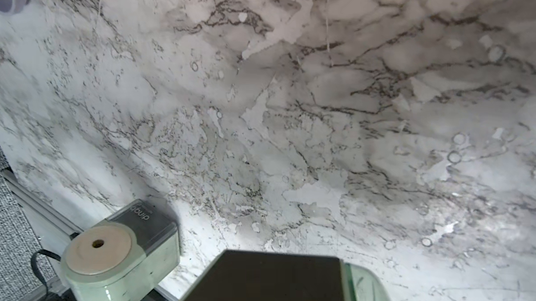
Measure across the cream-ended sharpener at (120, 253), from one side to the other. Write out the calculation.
Physical span: about 7.3 cm
Edges: (100, 221), (146, 294)
Span in pixels = sqrt((146 - 100)^2 + (294 - 221)^2) = 86 px
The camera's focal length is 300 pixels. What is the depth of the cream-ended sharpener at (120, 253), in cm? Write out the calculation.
Distance = focal length * physical span / span in pixels = 300 * 7.3 / 86 = 25.5 cm
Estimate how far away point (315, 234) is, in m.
0.198
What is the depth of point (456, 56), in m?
0.115
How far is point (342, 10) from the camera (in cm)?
12.8
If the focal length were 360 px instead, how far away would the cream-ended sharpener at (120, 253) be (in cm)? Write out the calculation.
Distance = focal length * physical span / span in pixels = 360 * 7.3 / 86 = 30.6 cm
